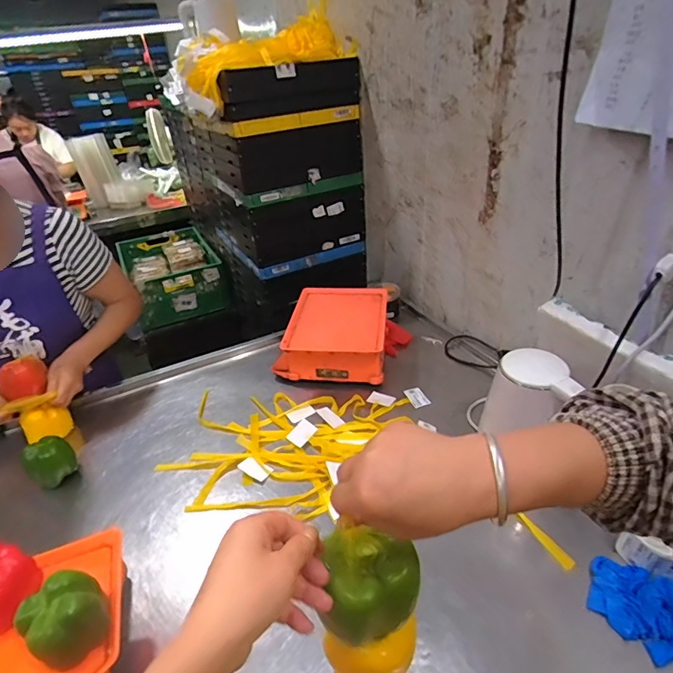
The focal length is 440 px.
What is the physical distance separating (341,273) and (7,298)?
0.944 meters

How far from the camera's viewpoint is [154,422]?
1005 millimetres

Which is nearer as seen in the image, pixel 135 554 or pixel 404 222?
pixel 135 554

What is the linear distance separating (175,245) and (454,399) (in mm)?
1713

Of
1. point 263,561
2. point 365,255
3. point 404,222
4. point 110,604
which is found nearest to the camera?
point 263,561

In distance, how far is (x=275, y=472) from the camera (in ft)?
2.763

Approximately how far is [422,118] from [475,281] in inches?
17.11

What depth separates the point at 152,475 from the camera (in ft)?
2.856

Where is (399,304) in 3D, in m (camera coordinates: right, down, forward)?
(0.185, -0.094, 1.274)

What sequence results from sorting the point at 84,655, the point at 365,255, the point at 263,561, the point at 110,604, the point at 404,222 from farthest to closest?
the point at 365,255 > the point at 404,222 > the point at 110,604 > the point at 84,655 > the point at 263,561

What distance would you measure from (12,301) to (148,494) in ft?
1.668

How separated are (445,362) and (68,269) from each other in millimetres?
899

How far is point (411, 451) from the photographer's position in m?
0.299

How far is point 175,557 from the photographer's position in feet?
2.377

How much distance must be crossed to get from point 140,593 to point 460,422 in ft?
2.171

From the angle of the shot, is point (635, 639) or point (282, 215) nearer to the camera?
point (635, 639)

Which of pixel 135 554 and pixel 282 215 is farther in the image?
pixel 282 215

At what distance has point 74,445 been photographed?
3.252 ft

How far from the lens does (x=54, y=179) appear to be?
2144 millimetres

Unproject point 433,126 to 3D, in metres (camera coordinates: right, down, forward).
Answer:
(0.236, -0.509, 1.059)

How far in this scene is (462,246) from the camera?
107.1 centimetres

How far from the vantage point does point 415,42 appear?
1067 mm

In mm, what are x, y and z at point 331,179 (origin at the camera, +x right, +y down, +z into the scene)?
(-14, -487, 1359)
